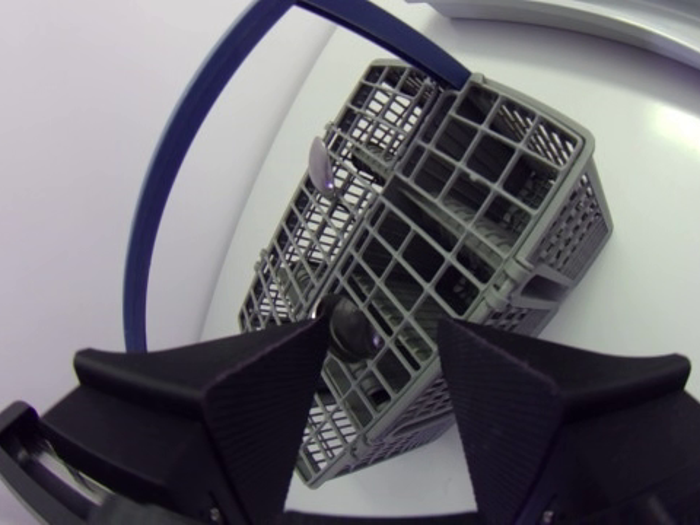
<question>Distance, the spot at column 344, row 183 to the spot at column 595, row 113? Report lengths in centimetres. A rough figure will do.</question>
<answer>About 19 centimetres apart.</answer>
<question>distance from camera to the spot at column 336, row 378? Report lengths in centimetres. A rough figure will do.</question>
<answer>Roughly 15 centimetres from the viewpoint.</answer>
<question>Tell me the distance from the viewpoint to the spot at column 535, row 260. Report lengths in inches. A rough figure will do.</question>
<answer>4 inches, roughly.</answer>
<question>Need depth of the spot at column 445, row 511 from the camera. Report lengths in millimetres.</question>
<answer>Looks like 210 millimetres.</answer>
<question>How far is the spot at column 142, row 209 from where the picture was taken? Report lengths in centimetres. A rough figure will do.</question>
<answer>10 centimetres or so.</answer>
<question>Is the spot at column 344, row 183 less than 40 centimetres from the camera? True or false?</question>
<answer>True</answer>
